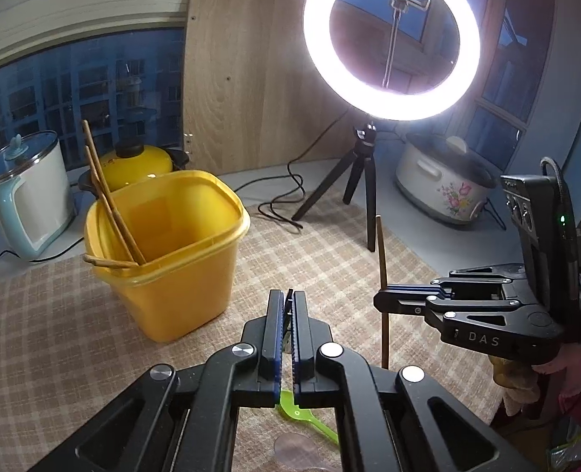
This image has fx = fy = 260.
lens-to-floral slow cooker at 442,184 distance: 20 inches
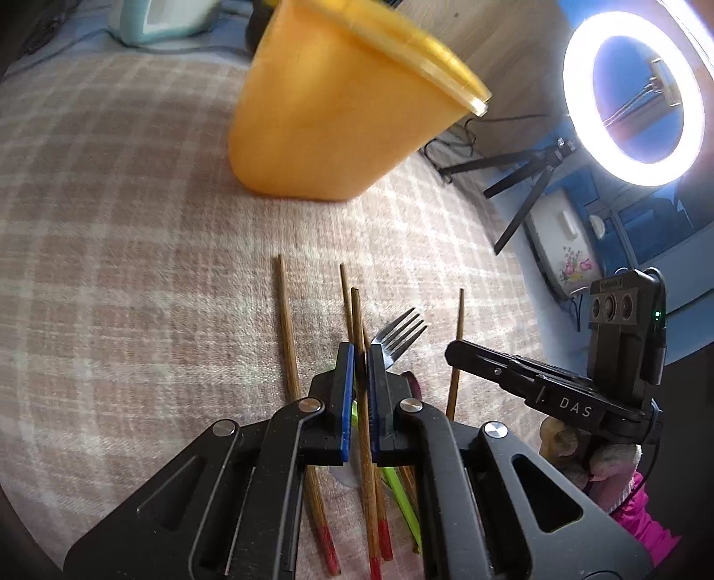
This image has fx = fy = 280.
lens-to-black tripod at 549,158 distance: 11 inches
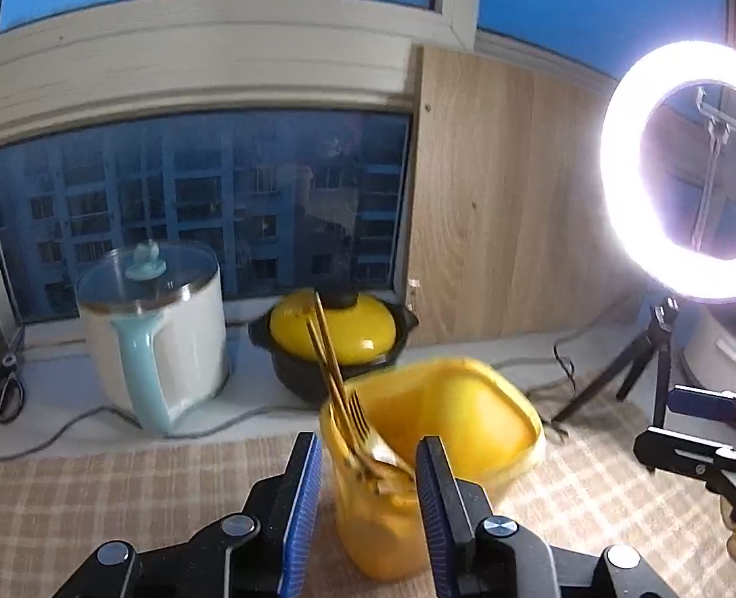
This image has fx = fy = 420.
lens-to-teal handle at 143,371 distance: 13 inches
